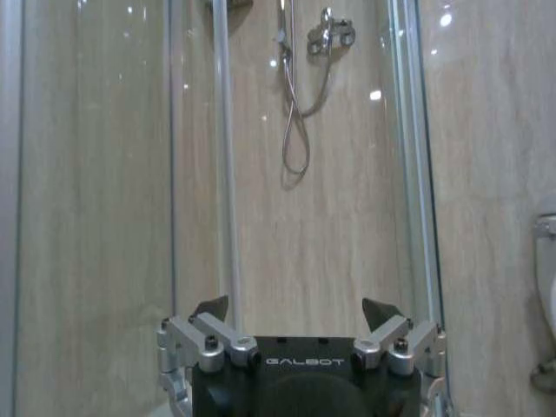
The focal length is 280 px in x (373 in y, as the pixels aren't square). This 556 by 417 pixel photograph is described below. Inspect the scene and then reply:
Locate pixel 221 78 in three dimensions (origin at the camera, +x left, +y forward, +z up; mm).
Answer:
(107, 517, 184)

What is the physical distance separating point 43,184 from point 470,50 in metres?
1.337

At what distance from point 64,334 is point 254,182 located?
2.529 ft

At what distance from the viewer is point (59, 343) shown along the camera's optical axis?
0.583m

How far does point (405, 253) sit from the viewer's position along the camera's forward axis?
1.024 m

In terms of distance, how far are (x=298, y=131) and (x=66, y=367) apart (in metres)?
0.940

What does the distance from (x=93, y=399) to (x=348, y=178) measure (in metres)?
0.942

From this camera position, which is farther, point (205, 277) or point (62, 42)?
point (205, 277)

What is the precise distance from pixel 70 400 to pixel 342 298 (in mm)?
840

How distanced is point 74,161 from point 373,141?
96.8 centimetres

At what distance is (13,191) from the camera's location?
0.532 meters

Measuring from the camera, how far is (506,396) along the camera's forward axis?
92.8cm

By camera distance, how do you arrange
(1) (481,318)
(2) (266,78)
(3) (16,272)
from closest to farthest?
1. (3) (16,272)
2. (1) (481,318)
3. (2) (266,78)

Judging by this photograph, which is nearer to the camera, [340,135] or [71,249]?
[71,249]

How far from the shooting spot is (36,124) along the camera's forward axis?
565 millimetres

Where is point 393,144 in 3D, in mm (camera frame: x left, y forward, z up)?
(-432, 1084, 198)

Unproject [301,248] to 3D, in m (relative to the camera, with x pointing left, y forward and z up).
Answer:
(-0.084, 1.151, -0.104)

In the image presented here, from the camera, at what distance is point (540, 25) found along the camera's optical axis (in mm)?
993

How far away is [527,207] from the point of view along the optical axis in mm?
959

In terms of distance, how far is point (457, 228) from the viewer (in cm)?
101.0

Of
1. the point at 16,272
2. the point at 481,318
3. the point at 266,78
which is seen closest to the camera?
the point at 16,272

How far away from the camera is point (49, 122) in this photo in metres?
0.587

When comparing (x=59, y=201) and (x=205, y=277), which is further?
(x=205, y=277)
